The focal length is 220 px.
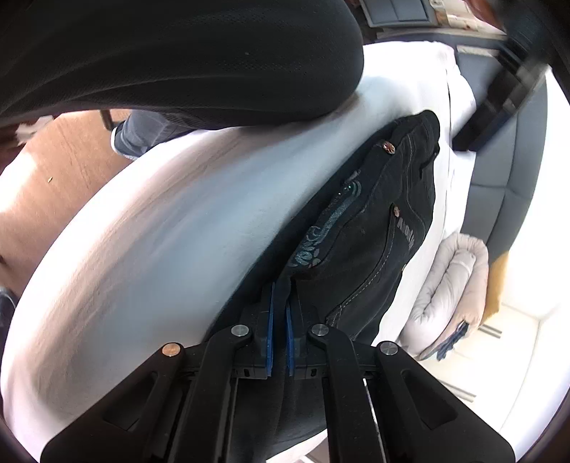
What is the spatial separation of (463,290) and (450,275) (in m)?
0.132

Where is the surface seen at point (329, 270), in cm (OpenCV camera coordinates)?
(2.5, 2.2, 12.3)

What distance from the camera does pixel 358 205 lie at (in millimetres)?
135

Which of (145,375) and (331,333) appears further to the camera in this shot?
(331,333)

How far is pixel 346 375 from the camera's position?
0.180ft

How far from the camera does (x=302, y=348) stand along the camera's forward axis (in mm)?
72

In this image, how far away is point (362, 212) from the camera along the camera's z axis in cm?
13.5

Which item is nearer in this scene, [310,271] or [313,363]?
[313,363]

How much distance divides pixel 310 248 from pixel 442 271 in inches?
52.36

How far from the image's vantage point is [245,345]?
0.245 ft

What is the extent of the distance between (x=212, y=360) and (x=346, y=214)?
10.7 cm

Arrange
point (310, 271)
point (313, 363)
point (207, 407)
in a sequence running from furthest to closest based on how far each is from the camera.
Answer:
point (310, 271) > point (313, 363) > point (207, 407)

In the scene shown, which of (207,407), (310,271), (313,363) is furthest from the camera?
(310,271)

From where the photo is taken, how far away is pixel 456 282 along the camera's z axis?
37.73 inches

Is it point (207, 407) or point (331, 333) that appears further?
point (331, 333)

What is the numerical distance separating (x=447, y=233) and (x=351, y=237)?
1520mm

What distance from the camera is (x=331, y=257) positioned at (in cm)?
12.4

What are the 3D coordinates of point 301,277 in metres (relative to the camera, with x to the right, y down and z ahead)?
(0.009, 0.025, 0.116)

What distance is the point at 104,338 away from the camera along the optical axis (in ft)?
0.240

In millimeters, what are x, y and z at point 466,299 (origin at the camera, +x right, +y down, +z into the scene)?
(1024, 379, 893)

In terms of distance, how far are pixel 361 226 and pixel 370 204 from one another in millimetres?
17

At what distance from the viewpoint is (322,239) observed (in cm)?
12.4
